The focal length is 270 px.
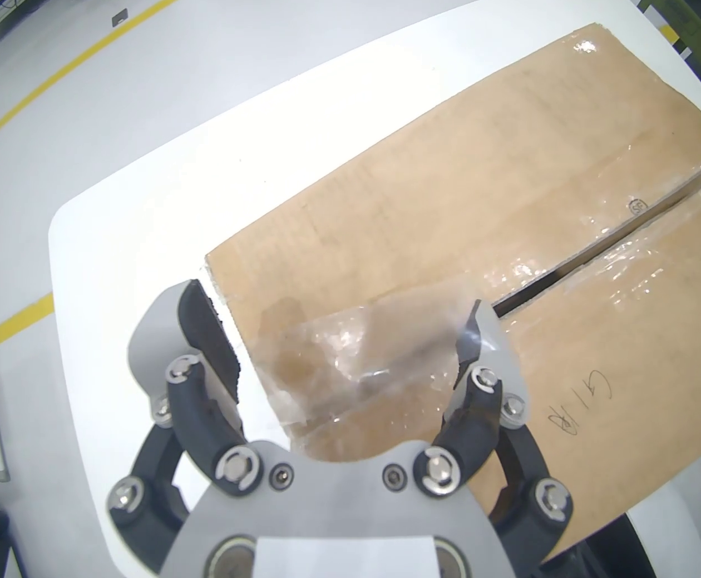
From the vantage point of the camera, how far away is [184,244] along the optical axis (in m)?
0.362

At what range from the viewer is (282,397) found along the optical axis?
0.430 ft

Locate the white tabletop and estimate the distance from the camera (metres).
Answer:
(162, 189), 0.383 metres

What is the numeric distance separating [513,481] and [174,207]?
46.3cm

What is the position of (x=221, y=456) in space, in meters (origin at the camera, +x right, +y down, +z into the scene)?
(-0.031, 0.041, 0.061)

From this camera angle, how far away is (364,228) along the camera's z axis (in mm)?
161

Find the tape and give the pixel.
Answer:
(634, 261)

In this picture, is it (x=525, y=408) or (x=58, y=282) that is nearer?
(x=525, y=408)

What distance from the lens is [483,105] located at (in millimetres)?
162

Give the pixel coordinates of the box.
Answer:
(439, 189)

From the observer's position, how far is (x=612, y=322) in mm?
130

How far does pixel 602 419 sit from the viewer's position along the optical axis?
5.01 inches

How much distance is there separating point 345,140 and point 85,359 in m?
0.488

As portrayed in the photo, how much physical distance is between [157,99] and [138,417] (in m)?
1.575

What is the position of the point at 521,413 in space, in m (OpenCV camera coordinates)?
(0.054, 0.039, 0.083)

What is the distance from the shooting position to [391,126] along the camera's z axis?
345 millimetres

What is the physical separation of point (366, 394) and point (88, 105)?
2127 millimetres

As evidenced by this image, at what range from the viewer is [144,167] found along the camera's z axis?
1.294 ft

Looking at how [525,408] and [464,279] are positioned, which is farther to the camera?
[464,279]

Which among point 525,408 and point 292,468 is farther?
point 525,408
